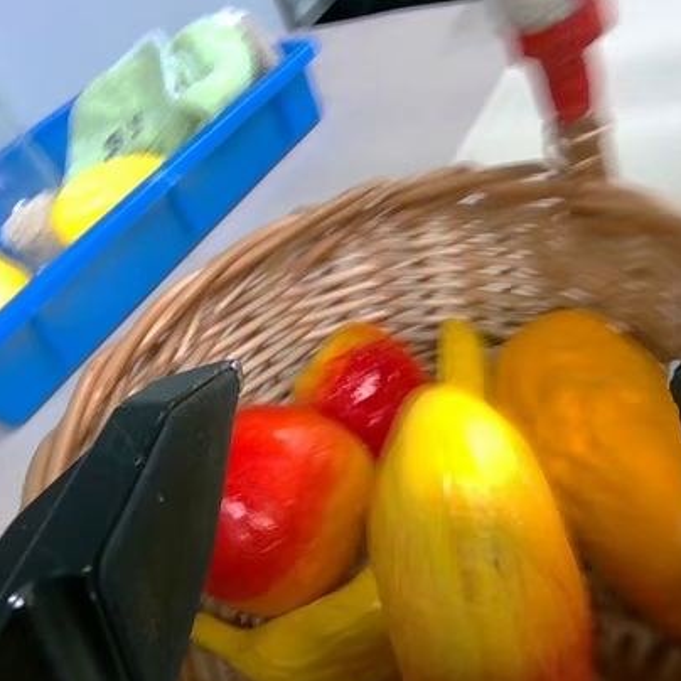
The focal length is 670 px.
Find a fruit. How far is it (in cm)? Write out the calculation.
Pixel: (299, 474)
Edge pixels: (275, 613), (310, 409)
Span in the image = sqrt((310 - 275)^2 + (613 - 409)^2) = 207 px
Actual span: about 6.3 cm
Depth = focal length * actual span / span in the image = 670 * 6.3 / 207 = 20.4 cm
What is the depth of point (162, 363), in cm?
22.0
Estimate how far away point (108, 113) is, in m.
0.527
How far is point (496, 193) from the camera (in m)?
0.214
